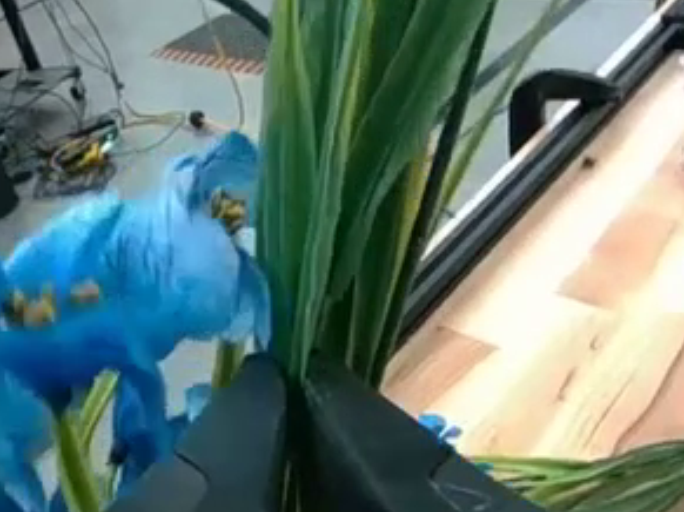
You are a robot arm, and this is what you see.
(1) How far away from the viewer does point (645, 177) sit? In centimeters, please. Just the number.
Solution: 56.5
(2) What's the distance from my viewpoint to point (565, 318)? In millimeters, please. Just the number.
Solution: 466
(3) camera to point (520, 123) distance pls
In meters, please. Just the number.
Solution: 0.655
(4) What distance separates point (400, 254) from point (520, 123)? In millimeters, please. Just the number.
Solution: 570
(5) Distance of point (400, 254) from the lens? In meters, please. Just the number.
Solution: 0.113
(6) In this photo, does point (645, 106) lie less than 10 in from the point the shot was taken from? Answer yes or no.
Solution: no
